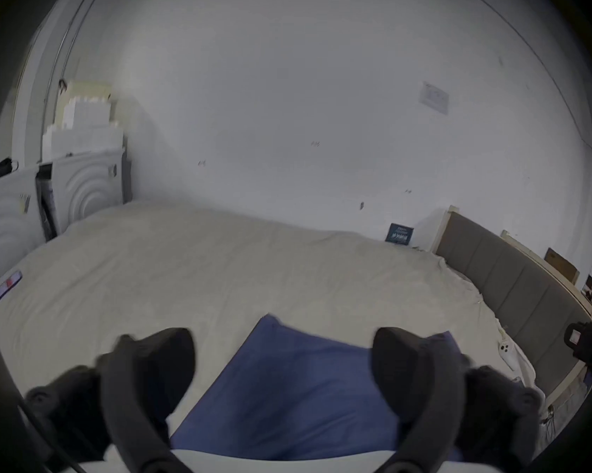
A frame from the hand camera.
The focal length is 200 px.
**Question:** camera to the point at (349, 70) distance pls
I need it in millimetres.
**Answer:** 823 mm.

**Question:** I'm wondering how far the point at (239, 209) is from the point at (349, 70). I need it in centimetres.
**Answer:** 105 cm.

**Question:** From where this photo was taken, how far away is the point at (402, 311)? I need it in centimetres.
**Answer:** 56 cm.

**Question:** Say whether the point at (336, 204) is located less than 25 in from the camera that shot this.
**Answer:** No.

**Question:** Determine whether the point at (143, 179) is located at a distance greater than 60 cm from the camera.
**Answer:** Yes.

